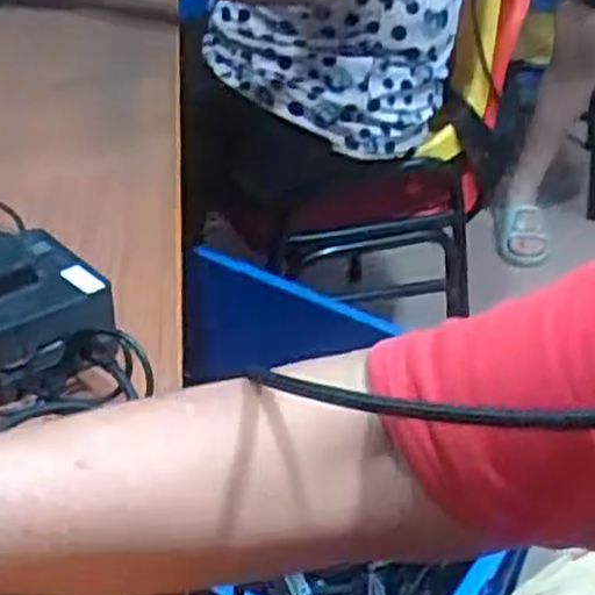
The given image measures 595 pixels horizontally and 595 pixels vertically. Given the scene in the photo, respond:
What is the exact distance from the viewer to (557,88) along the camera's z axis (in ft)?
5.510

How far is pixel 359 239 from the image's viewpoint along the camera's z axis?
1.159 meters

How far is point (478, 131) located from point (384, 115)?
0.193 metres

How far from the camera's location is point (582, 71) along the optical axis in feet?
5.531

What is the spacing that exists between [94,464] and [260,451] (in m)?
0.058

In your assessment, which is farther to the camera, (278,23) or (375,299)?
(375,299)

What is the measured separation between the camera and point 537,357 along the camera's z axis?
0.274 m

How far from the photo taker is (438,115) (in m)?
1.120

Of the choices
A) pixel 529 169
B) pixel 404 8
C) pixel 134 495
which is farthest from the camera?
pixel 529 169

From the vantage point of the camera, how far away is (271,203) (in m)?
1.083

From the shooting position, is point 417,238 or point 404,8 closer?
point 404,8

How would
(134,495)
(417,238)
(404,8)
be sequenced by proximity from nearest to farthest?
(134,495)
(404,8)
(417,238)

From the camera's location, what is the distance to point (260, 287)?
3.563 ft

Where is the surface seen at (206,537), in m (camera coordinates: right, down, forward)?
(-0.032, 0.085, 0.303)

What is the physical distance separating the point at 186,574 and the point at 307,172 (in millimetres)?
798

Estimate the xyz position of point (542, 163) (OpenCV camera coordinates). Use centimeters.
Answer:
(48.2, -26.2, 173.3)

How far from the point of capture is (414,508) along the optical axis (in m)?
0.310

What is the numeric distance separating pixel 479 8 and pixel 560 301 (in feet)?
2.945

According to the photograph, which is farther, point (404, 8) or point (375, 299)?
point (375, 299)

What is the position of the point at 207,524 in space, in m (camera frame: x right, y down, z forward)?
(-0.032, 0.080, 0.301)

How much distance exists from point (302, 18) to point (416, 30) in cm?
13.2

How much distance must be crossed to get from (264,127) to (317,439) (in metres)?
0.756

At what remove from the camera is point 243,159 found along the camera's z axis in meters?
1.026
